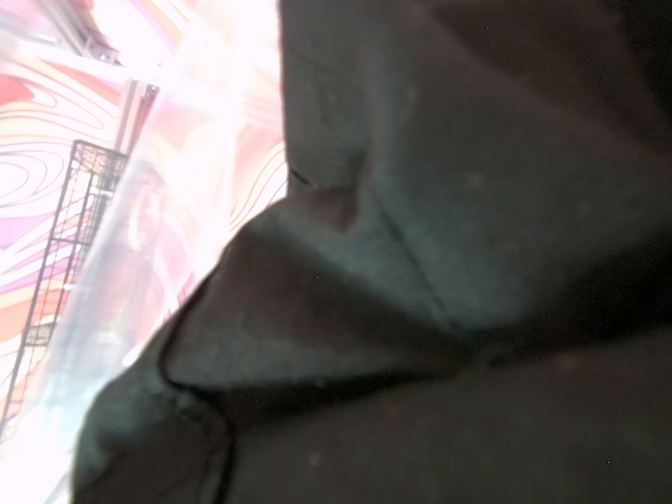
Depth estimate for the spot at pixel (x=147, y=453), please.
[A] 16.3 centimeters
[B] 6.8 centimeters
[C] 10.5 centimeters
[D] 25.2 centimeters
B
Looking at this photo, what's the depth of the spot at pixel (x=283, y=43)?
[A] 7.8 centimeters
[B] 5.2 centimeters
A
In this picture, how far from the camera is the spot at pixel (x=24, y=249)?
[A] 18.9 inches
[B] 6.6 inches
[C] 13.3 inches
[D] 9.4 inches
A
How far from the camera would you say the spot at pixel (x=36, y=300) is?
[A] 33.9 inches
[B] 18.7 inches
B
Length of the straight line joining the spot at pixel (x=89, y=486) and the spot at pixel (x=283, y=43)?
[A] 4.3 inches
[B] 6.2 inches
A
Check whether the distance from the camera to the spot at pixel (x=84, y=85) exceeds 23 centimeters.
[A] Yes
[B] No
A
